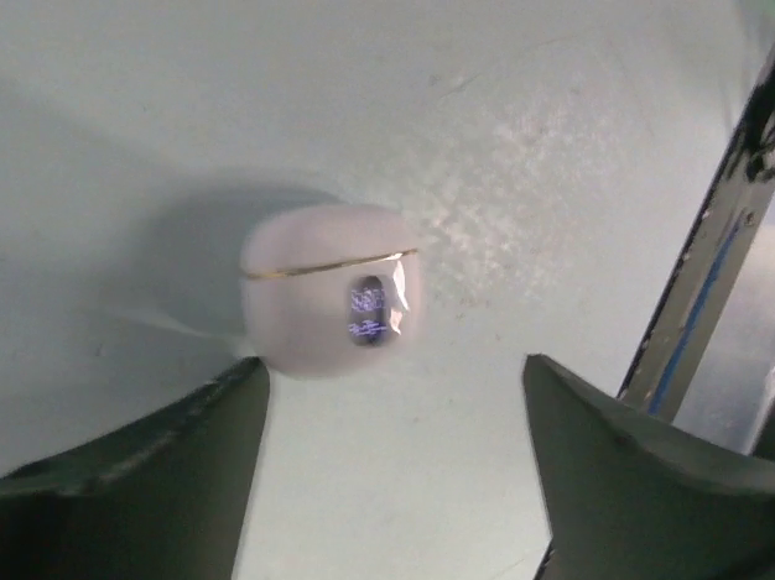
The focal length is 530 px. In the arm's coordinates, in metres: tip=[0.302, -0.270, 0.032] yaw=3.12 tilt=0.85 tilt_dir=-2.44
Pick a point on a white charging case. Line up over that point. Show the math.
White charging case: at (332, 278)
Where the gripper would land: (334, 333)
Gap right in the picture ≈ -0.019 m
Gap up in the picture ≈ 0.030 m
Picture right, in the arm's axes = (cos(yaw), sin(yaw)) = (cos(3.12), sin(3.12)) = (-1.000, 0.022)
Picture up, in the arm's axes = (-sin(yaw), cos(yaw)) = (-0.022, -1.000)
Move = gap right × picture right + gap up × picture up = -0.019 × (-1.000, 0.022) + 0.030 × (-0.022, -1.000) = (0.018, -0.030) m
Goal = tip + move = (0.302, -0.270) + (0.018, -0.030) = (0.320, -0.300) m
Length of the move = √(0.018² + (-0.030)²) = 0.035 m
Already lined up (within 0.02 m)? 0.035 ≥ 0.02, so no
